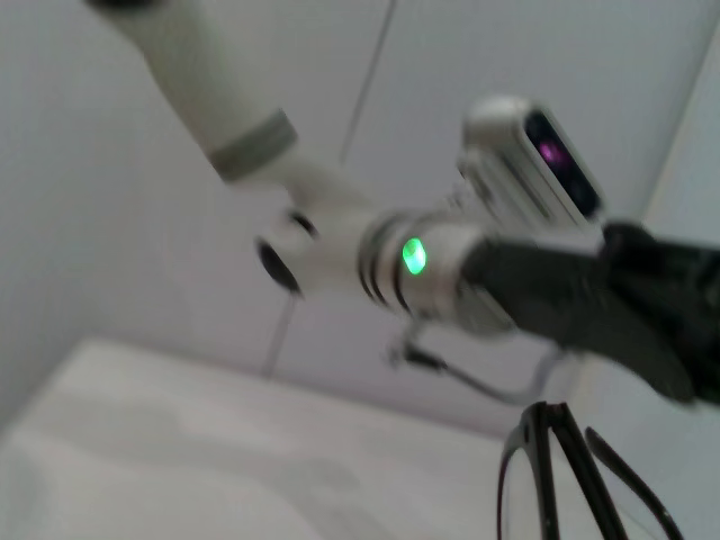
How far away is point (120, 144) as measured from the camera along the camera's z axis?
2.036 ft

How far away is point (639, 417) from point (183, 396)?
1.468ft

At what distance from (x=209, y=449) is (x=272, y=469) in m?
0.053

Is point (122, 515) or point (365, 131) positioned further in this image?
point (365, 131)

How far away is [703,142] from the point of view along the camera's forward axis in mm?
702

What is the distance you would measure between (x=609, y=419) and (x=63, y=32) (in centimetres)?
64.8

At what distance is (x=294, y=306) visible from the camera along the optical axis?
66.5 centimetres

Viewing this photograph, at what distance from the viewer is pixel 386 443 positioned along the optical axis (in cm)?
66.2

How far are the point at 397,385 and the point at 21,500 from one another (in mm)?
372

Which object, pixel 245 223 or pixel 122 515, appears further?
pixel 245 223

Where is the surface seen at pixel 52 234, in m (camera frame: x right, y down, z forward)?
(-0.285, -0.034, 0.622)

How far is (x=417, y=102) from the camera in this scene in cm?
65.4

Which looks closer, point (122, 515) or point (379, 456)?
point (122, 515)

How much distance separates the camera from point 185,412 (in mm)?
612

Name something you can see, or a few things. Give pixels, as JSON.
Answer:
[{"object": "black glasses", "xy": [574, 478]}]

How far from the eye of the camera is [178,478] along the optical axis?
0.485 meters

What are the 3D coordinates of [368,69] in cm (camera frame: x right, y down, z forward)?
(0.1, -19.1, 64.3)

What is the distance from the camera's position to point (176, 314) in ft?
2.127
